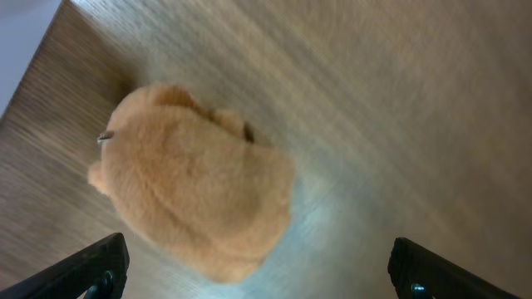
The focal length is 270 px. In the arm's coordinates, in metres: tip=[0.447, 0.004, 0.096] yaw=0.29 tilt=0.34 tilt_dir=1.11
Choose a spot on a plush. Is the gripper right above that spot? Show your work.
Plush: pixel (194, 183)
Where the gripper would land: (249, 217)
Error right in the picture: about -0.023 m
Error up in the picture: about 0.018 m
Picture right, in the arm's axes = (cos(yaw), sin(yaw)) = (cos(0.29), sin(0.29)) = (0.958, 0.286)
Picture up, in the arm's axes = (-sin(yaw), cos(yaw)) = (-0.286, 0.958)
Move = error right * picture right + error up * picture up = -0.023 * (0.958, 0.286) + 0.018 * (-0.286, 0.958) = (-0.027, 0.011) m
Target = tip + move = (0.447, 0.004) + (-0.027, 0.011) = (0.420, 0.015) m
Distance to move = sqrt((-0.027)^2 + 0.011^2) = 0.029 m
Lined up (within 0.02 m)? 0.029 >= 0.02, so no
